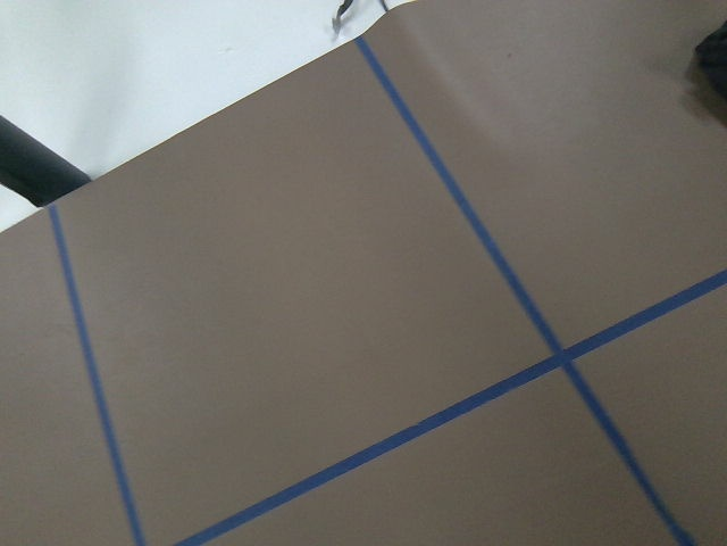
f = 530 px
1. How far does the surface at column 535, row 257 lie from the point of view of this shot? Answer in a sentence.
Measured from the camera, the surface at column 535, row 257 is 46.1 centimetres away.
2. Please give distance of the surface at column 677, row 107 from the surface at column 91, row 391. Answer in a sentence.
The surface at column 677, row 107 and the surface at column 91, row 391 are 61.3 centimetres apart.
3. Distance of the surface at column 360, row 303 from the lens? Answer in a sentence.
The image puts the surface at column 360, row 303 at a depth of 48.5 centimetres.
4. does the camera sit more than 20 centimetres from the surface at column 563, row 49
yes
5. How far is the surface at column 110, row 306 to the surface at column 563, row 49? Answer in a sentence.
The straight-line distance between the surface at column 110, row 306 and the surface at column 563, row 49 is 52.5 centimetres.
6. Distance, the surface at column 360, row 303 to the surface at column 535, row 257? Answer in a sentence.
The surface at column 360, row 303 and the surface at column 535, row 257 are 16.0 centimetres apart.
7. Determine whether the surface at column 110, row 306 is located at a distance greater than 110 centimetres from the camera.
no
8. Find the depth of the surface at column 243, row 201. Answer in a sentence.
From the lens, the surface at column 243, row 201 is about 54.9 centimetres away.
